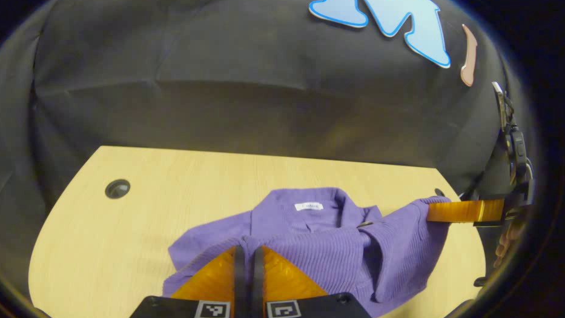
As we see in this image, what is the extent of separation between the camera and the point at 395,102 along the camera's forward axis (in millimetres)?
421

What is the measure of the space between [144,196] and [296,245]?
1.015 feet

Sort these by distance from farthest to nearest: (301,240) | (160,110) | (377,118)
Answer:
(377,118) > (160,110) > (301,240)

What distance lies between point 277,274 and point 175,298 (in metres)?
0.062

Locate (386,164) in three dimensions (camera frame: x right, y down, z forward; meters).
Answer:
(0.337, 0.016, 0.563)

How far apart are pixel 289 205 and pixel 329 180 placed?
0.153m

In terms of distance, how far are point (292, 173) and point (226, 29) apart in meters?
0.385

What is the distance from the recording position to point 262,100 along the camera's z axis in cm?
39.5

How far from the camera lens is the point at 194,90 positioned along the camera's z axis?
36.1 centimetres

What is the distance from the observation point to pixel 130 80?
0.314 metres

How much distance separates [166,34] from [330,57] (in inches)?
13.74

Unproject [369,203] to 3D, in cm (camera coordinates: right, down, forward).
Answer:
(20.7, 11.2, 40.9)

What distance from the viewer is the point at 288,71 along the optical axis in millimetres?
361

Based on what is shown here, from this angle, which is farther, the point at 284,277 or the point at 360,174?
the point at 360,174

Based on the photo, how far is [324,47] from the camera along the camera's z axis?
1.088 feet

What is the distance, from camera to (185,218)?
11.15 inches

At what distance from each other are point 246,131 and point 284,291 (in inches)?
15.67

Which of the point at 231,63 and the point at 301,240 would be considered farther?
the point at 231,63

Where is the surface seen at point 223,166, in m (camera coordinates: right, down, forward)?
(-0.131, 0.018, 0.419)

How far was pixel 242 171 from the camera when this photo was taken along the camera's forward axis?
1.369ft

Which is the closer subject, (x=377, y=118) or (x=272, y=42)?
(x=272, y=42)

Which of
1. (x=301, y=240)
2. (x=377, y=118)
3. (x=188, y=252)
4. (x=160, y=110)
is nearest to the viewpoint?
(x=301, y=240)

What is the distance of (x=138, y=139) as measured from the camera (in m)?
0.409
